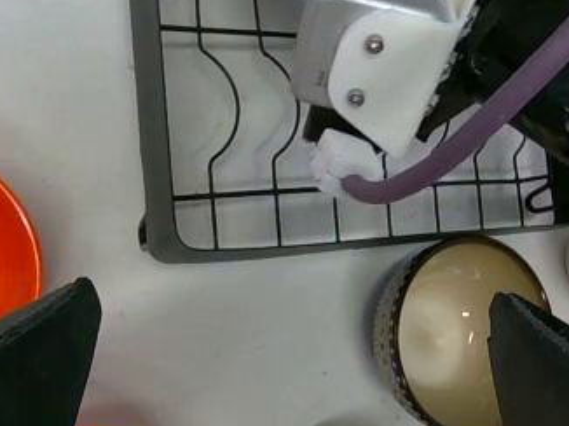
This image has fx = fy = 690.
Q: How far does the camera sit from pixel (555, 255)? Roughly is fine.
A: Approx. 47 cm
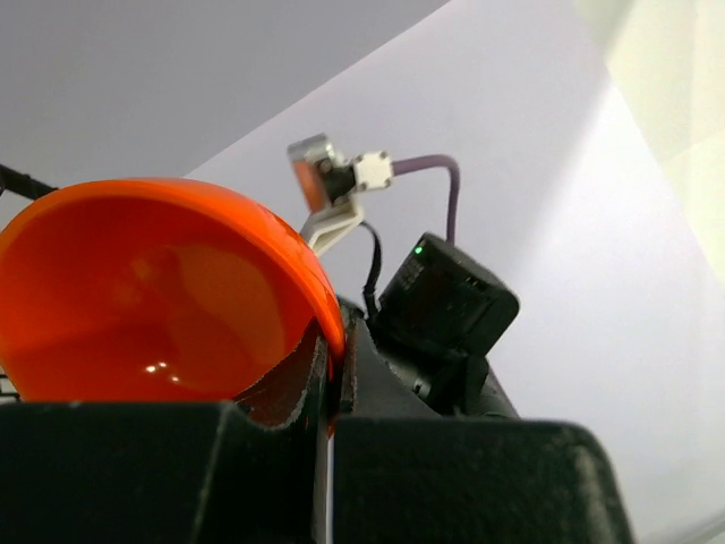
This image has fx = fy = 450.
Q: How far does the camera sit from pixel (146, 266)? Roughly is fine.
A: Approx. 17 cm
